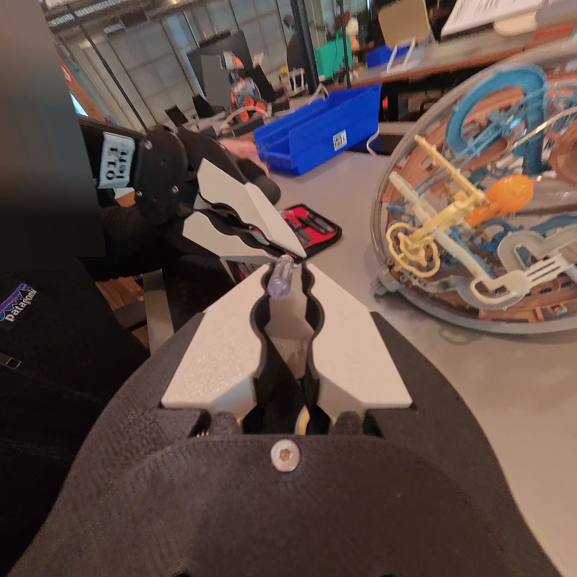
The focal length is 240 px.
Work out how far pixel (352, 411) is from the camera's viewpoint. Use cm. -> 6.1 centimetres
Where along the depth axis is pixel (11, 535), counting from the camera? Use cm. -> 15.7 centimetres
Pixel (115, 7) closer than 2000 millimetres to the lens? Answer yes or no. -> No
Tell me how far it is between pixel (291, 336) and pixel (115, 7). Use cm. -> 767.0 centimetres
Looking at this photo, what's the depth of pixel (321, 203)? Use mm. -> 482 millimetres
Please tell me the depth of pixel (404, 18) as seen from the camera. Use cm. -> 154.1 centimetres
